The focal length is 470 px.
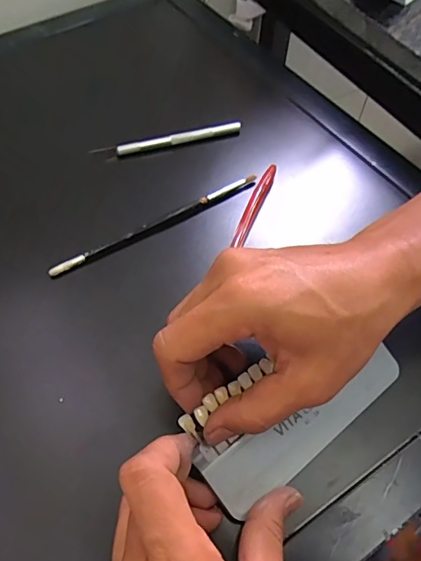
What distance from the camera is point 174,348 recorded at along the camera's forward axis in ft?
0.771

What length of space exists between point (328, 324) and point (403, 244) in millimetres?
65

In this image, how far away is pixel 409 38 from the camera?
412 mm

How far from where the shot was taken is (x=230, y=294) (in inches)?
8.90

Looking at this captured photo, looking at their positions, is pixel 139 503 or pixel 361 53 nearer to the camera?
pixel 139 503

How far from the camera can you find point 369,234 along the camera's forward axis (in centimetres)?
27.1

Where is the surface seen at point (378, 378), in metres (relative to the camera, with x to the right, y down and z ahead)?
(0.111, 0.065, 0.310)

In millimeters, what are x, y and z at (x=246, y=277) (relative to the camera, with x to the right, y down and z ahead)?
(17, -1, 232)

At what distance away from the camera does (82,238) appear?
0.519m

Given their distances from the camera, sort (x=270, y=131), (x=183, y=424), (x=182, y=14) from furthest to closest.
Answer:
(x=182, y=14)
(x=270, y=131)
(x=183, y=424)

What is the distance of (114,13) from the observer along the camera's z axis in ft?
1.834

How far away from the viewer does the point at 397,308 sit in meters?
0.246

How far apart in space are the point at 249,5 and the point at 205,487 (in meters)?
0.507

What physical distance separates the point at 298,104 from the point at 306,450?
34.1 centimetres

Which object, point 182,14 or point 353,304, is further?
point 182,14

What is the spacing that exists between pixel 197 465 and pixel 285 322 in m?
0.101

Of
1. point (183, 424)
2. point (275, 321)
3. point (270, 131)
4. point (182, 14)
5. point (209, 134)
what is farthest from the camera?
point (182, 14)

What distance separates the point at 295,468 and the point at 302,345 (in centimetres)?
9.1

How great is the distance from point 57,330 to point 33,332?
0.084ft

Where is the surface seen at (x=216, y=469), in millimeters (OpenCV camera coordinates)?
(3, 108, 261)

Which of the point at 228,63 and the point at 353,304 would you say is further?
the point at 228,63

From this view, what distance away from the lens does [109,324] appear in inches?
21.15

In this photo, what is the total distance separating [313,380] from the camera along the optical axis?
23.7 cm
